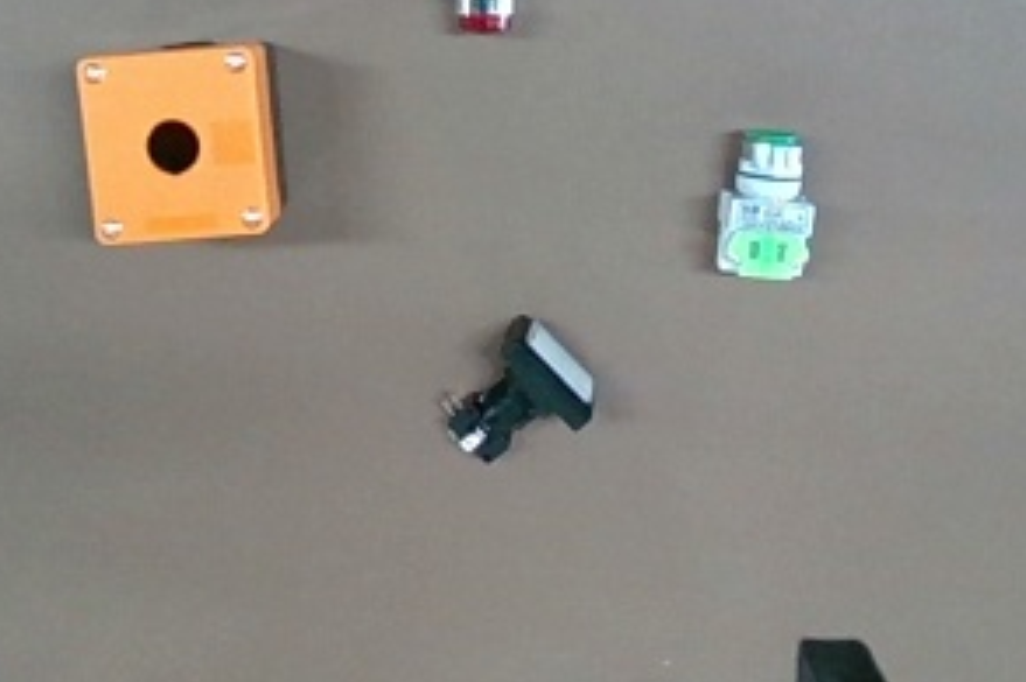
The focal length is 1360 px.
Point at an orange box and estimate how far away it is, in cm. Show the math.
Pixel: (180, 124)
Endpoints: (84, 151), (276, 137)
Size in pixels = √((276 - 84)² + (151 - 137)²) = 193 px
Physical size ≈ 7.8 cm
Distance from the camera = focal length × physical size / size in pixels = 1360 × 7.8 / 193 = 55.0 cm
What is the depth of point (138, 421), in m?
0.631
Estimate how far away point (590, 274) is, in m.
0.624
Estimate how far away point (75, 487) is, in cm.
63.5
